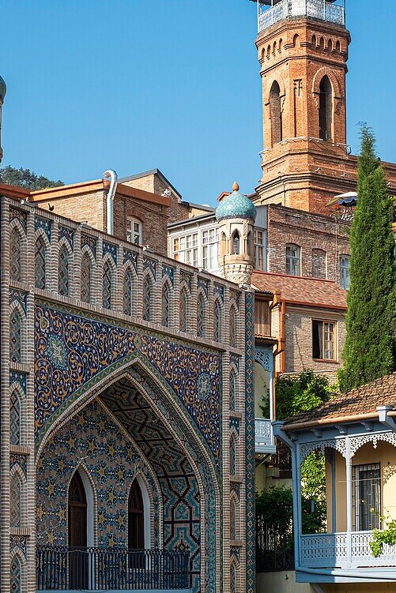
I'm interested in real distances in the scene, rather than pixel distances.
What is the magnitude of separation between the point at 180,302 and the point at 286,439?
13.1 feet

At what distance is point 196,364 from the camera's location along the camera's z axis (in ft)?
78.0

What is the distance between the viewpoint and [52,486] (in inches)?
858

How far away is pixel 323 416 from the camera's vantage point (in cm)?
2509

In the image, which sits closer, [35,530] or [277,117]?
[35,530]

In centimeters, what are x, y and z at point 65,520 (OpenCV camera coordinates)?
(-218, 368, 2202)

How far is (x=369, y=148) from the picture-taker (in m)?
37.3

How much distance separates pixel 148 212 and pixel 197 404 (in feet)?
42.2

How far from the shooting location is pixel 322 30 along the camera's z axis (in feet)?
182

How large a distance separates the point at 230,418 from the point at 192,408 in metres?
1.27

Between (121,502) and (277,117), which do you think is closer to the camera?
(121,502)

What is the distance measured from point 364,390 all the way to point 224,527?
14.8ft

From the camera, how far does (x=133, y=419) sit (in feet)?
76.8

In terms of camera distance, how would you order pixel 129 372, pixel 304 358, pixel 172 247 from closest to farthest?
pixel 129 372
pixel 304 358
pixel 172 247

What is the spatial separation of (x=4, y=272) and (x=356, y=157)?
38.3m

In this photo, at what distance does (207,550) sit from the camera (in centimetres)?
2379

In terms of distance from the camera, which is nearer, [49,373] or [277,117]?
[49,373]

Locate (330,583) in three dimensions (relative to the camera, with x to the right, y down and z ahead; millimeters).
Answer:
(2451, 5310, 24786)

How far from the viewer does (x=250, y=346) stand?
25.4 meters

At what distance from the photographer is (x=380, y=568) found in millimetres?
23176

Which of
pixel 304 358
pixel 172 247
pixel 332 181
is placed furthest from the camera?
pixel 332 181

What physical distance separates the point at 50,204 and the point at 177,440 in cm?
1338

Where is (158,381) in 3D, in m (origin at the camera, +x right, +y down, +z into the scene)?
(-0.66, 1.43, 22.53)
